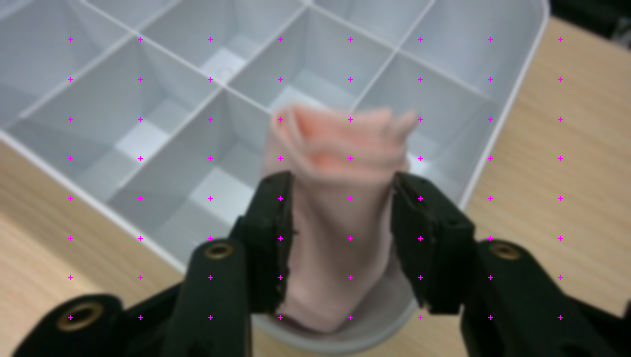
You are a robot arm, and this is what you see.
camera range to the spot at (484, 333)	64 mm
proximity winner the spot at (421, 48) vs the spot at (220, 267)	The spot at (220, 267)
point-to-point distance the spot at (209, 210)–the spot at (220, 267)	141 mm
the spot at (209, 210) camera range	195 mm
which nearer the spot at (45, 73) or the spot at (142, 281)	The spot at (142, 281)
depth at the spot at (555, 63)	278 mm
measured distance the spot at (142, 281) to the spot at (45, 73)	151 mm
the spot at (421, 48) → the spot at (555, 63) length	131 mm
